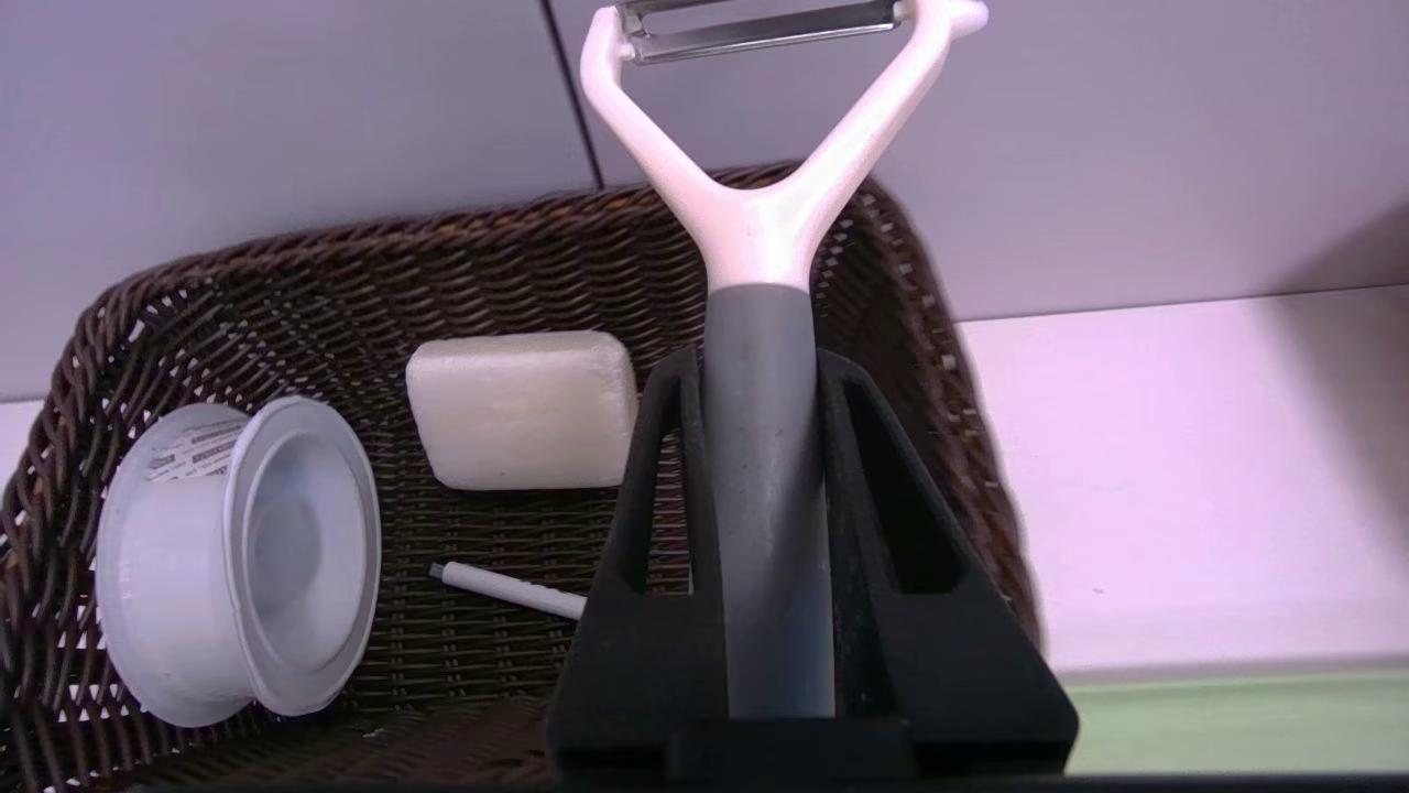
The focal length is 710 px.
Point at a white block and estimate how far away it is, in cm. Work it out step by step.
Position in the image: (521, 398)
Edges: (518, 335), (525, 488)
Span in the image = √((525 - 518)² + (488 - 335)²) = 153 px
True span ≈ 6.5 cm
Distance from the camera = focal length · true span / span in the image = 710 · 6.5 / 153 = 30.2 cm
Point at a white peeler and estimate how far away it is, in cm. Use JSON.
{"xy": [761, 227], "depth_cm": 12.1}
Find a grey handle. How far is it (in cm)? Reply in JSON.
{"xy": [761, 345], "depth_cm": 11.5}
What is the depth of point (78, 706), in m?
0.21
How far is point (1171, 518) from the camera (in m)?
0.29
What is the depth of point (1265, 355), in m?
0.33
